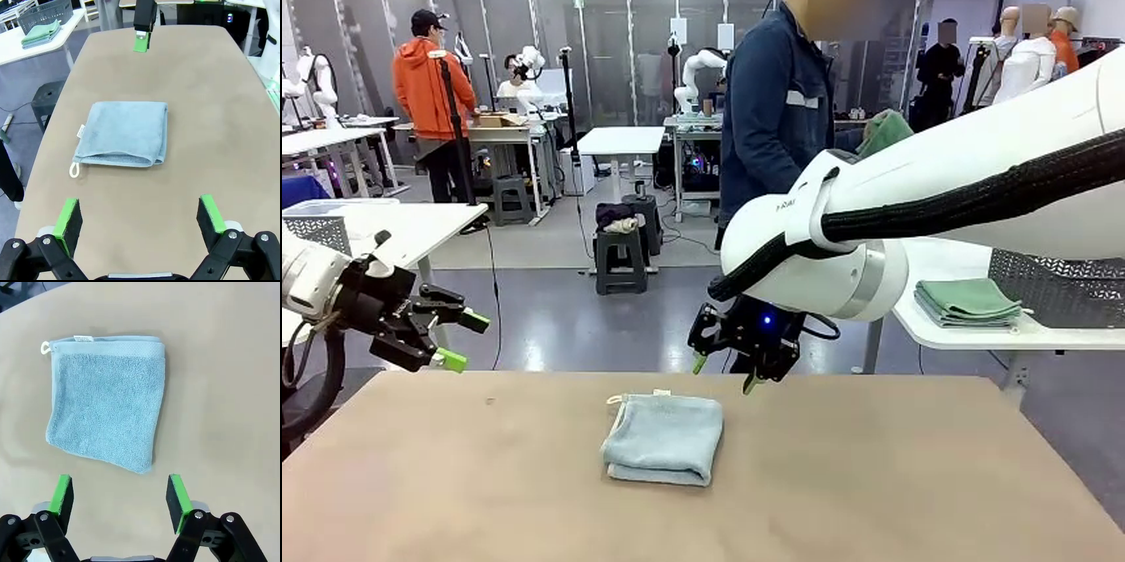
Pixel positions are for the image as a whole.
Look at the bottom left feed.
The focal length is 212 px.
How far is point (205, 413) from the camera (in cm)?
25.9
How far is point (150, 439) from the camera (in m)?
0.29
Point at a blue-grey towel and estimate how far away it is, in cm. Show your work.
Pixel: (108, 416)
Opposite edges: (103, 337), (103, 461)
Span in pixels = 461 - 337 = 124 px
True span ~ 18.5 cm
Distance from the camera = focal length * true span / span in pixels = 212 * 18.5 / 124 = 31.6 cm
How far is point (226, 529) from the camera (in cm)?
8.3
